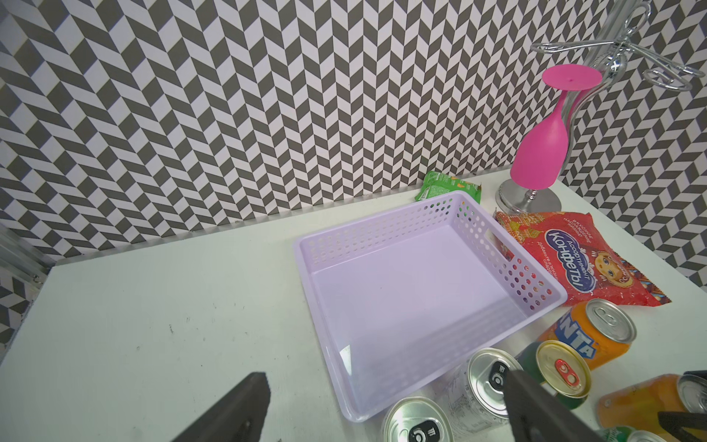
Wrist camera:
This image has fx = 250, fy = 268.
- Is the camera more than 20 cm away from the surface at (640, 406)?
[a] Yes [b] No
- [a]
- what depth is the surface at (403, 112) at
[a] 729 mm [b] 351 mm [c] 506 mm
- [c]
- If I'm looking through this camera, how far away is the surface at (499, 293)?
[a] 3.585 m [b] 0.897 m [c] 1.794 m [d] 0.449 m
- [d]
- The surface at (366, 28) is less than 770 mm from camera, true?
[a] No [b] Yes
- [b]
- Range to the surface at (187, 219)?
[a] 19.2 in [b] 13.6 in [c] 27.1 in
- [a]
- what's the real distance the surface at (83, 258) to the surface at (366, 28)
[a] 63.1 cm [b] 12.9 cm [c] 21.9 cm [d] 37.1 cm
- [a]
